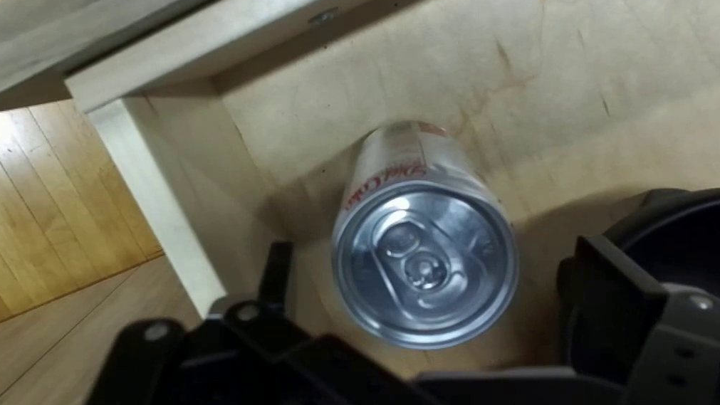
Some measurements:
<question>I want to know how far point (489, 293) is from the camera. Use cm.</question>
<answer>15.2 cm</answer>
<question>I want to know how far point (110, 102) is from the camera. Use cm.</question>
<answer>15.6 cm</answer>
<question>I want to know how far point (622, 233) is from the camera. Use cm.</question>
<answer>19.7 cm</answer>
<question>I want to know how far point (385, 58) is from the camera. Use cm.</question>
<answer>23.4 cm</answer>
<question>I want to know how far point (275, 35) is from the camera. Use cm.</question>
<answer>18.4 cm</answer>
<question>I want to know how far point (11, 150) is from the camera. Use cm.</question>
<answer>100.5 cm</answer>
